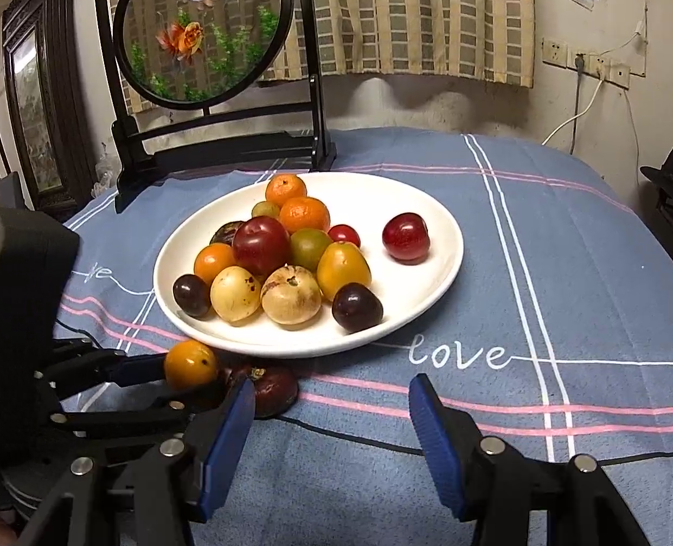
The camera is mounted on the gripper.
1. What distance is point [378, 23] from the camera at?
74.1 centimeters
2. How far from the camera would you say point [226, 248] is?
24.7 centimeters
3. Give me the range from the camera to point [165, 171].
49.8 centimeters
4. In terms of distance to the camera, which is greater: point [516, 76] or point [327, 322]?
point [516, 76]
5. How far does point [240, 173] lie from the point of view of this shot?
48.5 centimeters
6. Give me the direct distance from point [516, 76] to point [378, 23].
40.5 centimeters
